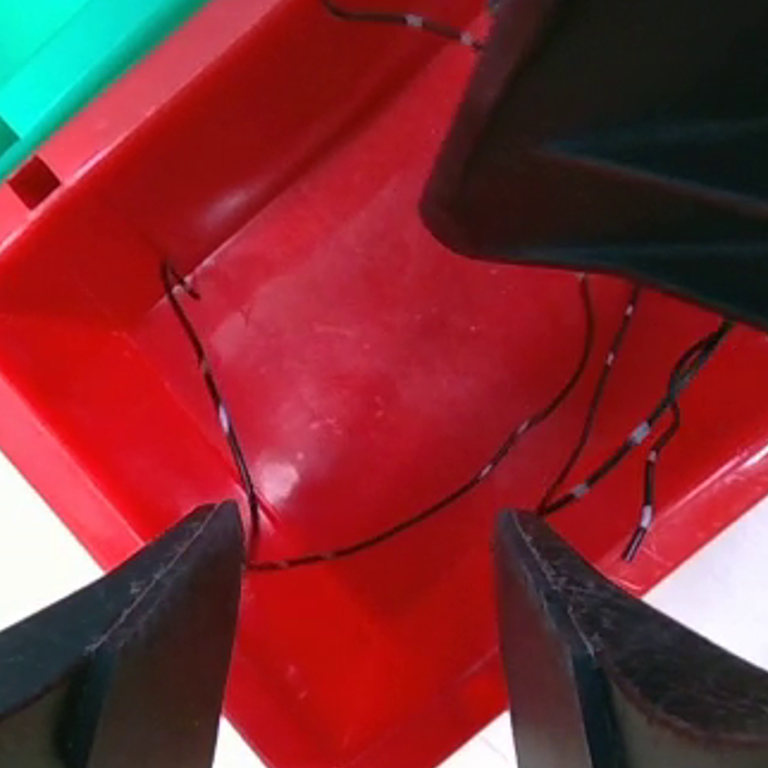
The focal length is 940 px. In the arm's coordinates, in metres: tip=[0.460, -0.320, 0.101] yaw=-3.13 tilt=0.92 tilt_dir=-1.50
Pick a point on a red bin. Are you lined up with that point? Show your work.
Red bin: at (373, 349)
Going straight down, the gripper lands at: (402, 496)
Gap right in the picture ≈ -0.007 m
Gap up in the picture ≈ 0.035 m
Picture right, in the arm's axes = (cos(yaw), sin(yaw)) = (cos(-3.13), sin(-3.13)) = (-1.000, -0.012)
Picture up, in the arm's axes = (-sin(yaw), cos(yaw)) = (0.012, -1.000)
Move = gap right × picture right + gap up × picture up = -0.007 × (-1.000, -0.012) + 0.035 × (0.012, -1.000) = (0.007, -0.035) m
New position = tip + move = (0.460, -0.320) + (0.007, -0.035) = (0.467, -0.355) m
Distance to move = √(0.007² + (-0.035)²) = 0.036 m
Lined up (within 0.02 m)? 0.036 ≥ 0.02, so no
